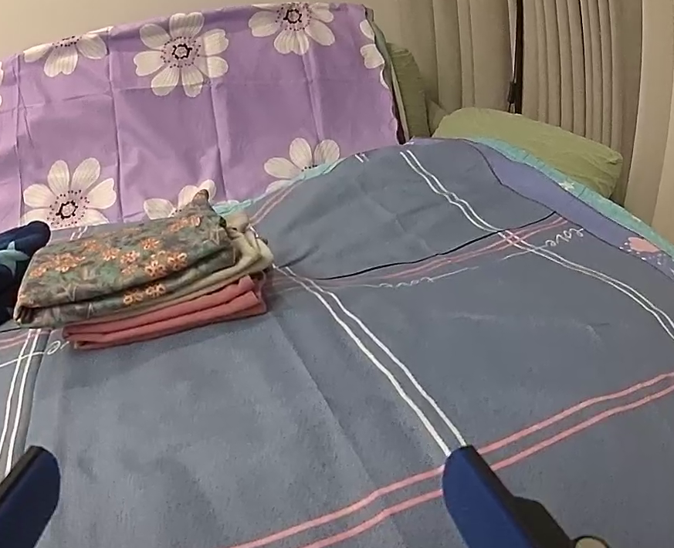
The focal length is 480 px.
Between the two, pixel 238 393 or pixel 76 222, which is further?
pixel 76 222

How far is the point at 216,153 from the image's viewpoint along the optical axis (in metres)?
1.083

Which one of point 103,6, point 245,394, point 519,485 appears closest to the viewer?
point 519,485

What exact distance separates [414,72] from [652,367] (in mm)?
1179

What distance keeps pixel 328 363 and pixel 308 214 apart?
0.427 m

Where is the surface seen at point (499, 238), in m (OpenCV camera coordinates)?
(0.226, -0.050, 0.629)

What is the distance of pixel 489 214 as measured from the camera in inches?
27.27

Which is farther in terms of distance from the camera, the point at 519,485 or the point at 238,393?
the point at 238,393

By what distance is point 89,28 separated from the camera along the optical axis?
1.044m

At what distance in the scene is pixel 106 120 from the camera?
3.276ft

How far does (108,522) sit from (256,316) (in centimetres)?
23.6

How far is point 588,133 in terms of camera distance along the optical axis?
0.937 m

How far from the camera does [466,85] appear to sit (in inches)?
51.51

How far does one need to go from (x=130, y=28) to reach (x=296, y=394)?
110.8 cm

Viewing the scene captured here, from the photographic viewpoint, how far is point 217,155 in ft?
3.552

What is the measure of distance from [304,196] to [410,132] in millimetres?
618

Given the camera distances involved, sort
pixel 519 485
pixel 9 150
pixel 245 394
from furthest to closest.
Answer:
1. pixel 9 150
2. pixel 245 394
3. pixel 519 485

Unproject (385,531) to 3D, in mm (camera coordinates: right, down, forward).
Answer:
(32, 141, 237)

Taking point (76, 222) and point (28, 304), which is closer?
point (28, 304)

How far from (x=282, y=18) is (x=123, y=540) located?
125.8cm

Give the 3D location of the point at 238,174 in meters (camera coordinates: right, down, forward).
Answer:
(-0.228, -0.239, 1.095)

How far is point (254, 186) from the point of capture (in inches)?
43.49

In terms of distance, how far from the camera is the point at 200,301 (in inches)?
16.49
